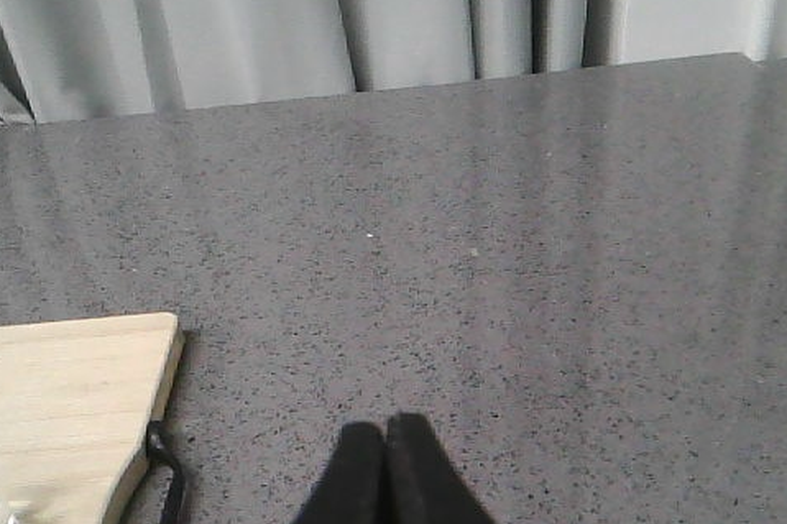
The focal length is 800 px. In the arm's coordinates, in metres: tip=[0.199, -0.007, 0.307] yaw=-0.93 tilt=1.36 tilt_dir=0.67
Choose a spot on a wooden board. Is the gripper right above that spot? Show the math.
Wooden board: pixel (59, 396)
Spot straight below the gripper: below the image
Error right in the image ≈ -0.180 m
Error up in the image ≈ 0.223 m
Image right, in the arm's axes = (cos(yaw), sin(yaw)) = (cos(-0.93), sin(-0.93)) = (0.598, -0.802)
Image up, in the arm's axes = (-sin(yaw), cos(yaw)) = (0.802, 0.598)
Move = error right × image right + error up × image up = -0.180 × (0.598, -0.802) + 0.223 × (0.802, 0.598) = (0.071, 0.278) m
Target = tip + move = (0.199, -0.007) + (0.071, 0.278) = (0.270, 0.271) m
Length of the move = √(0.071² + 0.278²) = 0.287 m
Lined up (within 0.02 m)? 0.287 ≥ 0.02, so no
